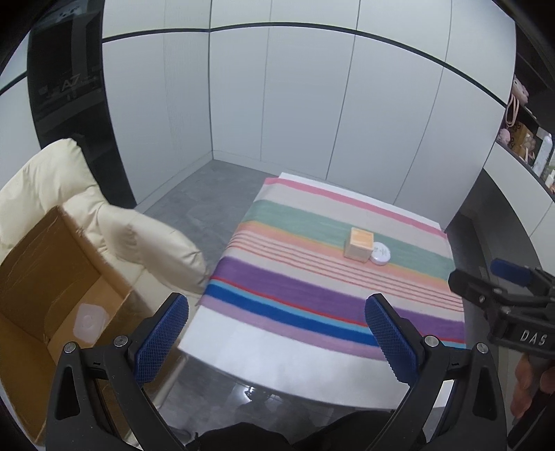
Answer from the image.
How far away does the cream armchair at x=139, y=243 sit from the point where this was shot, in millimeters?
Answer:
about 362 mm
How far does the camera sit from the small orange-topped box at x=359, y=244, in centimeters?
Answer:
about 39.8 cm
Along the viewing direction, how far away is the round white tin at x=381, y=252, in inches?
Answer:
about 16.7 in
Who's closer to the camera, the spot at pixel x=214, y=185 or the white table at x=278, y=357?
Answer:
the white table at x=278, y=357
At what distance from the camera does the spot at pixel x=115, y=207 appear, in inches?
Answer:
about 15.4 in
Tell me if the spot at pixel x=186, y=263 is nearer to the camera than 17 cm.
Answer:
no
